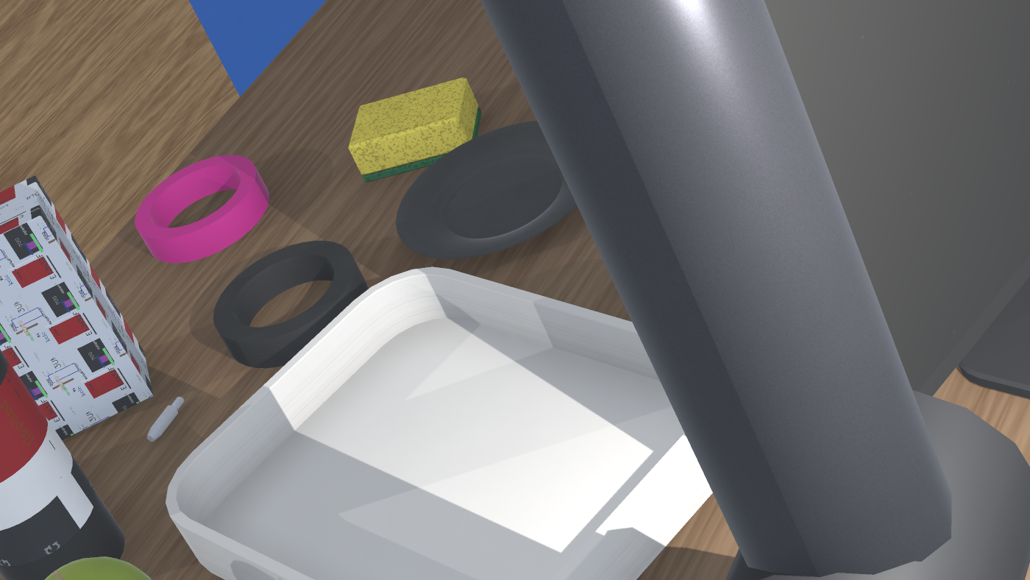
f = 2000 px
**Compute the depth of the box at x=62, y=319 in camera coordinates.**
around 1.3 metres

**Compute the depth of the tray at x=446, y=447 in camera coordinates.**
around 1.2 metres

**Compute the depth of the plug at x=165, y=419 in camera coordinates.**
around 1.3 metres

